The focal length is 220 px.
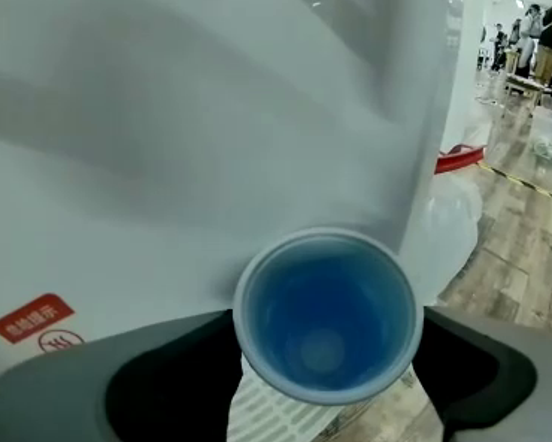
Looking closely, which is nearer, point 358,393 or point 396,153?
point 358,393

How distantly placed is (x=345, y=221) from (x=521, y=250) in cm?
97.7

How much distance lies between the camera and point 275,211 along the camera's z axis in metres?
0.095

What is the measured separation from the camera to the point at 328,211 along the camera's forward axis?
0.110 meters

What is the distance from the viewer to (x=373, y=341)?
0.102m

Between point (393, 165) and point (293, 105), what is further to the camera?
point (393, 165)

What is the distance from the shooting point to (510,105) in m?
1.455

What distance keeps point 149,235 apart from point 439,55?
0.134 m

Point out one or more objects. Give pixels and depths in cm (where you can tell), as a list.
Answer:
- illegible red label (32,317)
- blue cup (328,320): 11.6 cm

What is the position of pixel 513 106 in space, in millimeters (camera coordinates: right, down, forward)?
(2585, -1272, 1436)

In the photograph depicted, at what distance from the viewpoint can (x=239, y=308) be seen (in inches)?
3.85

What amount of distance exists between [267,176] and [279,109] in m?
0.025

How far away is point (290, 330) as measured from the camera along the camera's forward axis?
117 millimetres

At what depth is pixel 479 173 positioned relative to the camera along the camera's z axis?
90.4 centimetres

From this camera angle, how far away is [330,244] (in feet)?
0.356

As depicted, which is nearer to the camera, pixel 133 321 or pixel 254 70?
pixel 254 70

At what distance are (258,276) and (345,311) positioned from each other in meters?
0.050

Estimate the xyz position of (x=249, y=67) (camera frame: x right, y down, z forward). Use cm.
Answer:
(-1.0, -4.6, 6.1)
